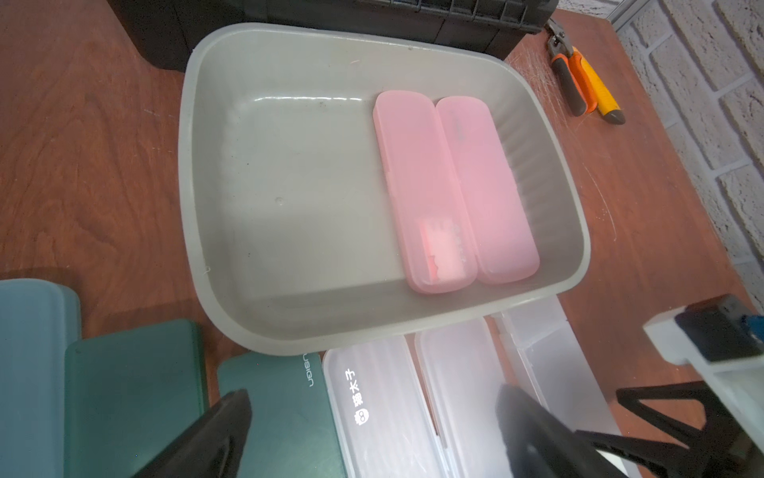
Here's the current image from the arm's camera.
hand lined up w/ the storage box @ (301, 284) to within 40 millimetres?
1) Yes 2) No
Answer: 2
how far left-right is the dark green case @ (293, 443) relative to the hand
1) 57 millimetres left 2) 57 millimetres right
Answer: 1
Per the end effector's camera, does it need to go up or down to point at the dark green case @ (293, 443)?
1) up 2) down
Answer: 2
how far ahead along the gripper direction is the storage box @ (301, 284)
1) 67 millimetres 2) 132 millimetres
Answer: 2
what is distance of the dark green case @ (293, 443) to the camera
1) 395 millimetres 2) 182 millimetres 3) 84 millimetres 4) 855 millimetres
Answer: 2
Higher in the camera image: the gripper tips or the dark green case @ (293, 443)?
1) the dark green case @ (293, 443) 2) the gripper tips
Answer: 2
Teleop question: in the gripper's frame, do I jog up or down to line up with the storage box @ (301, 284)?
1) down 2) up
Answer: 1
